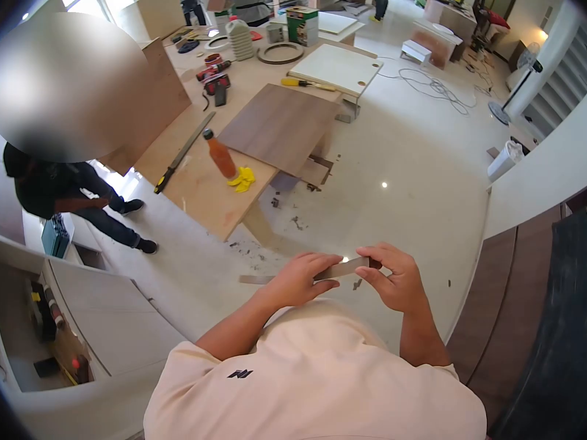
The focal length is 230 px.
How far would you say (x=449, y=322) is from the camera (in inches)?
46.63

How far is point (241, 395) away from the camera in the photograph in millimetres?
186

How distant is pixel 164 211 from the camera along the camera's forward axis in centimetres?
155.3

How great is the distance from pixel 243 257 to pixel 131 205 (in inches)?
42.97

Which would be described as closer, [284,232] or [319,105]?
[319,105]

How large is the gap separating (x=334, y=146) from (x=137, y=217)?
66.44 inches

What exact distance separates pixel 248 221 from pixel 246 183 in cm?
55.4

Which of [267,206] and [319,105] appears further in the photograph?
[267,206]

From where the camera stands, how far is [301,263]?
39.4 cm

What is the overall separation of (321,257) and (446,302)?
1.444m

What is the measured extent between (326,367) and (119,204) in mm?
1926

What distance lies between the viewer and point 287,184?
154.0cm

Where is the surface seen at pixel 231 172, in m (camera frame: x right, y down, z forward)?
(-0.205, -0.156, 0.718)

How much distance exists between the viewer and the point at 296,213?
4.877ft

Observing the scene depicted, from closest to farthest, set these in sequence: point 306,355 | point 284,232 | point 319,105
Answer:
point 306,355, point 319,105, point 284,232

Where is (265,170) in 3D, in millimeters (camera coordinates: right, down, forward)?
(-91, -161, 731)

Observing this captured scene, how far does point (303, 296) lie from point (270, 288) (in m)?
0.059

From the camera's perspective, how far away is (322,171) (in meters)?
1.562

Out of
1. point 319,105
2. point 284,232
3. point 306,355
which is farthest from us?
point 284,232

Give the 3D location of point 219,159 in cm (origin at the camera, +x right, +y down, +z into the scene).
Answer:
(-22.2, -17.9, 62.9)

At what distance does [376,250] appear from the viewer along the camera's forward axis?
30.0 cm

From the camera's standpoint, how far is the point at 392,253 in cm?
29.5
